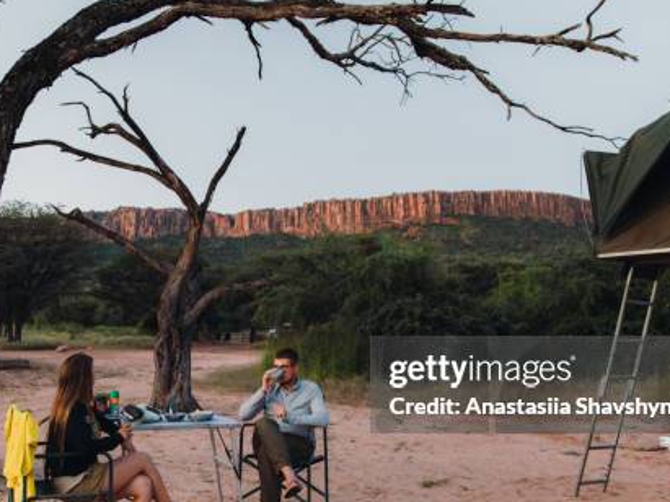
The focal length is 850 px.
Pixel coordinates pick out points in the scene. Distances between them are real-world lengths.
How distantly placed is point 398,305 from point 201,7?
8.66m

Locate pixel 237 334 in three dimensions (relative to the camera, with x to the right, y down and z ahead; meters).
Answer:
(-4.54, 3.90, 38.95)

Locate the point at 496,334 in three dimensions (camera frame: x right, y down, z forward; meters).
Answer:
(2.84, 1.48, 15.10)

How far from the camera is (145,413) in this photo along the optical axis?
521 centimetres

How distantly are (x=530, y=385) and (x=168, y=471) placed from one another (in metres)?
7.46

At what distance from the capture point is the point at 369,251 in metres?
17.4

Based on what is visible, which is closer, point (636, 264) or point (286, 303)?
point (636, 264)

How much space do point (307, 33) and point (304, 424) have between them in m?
3.69

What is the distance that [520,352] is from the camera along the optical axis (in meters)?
14.7

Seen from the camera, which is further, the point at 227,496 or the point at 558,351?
the point at 558,351

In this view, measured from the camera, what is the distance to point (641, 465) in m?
7.99

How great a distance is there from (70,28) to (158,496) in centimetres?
402

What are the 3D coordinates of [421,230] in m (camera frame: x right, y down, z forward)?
(3.17, -0.74, 31.51)

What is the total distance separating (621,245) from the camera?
6404 millimetres

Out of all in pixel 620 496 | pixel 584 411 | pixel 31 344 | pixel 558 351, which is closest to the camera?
pixel 620 496

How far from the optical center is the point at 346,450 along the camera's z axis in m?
8.81

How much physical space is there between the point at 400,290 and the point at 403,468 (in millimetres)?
7921

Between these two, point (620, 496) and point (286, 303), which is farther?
point (286, 303)

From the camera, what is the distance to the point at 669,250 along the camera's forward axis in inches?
239

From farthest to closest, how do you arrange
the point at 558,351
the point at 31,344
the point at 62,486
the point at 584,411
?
the point at 31,344, the point at 558,351, the point at 584,411, the point at 62,486

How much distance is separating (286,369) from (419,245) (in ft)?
38.0

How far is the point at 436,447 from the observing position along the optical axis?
9.28 meters

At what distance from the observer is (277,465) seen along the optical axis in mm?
5169
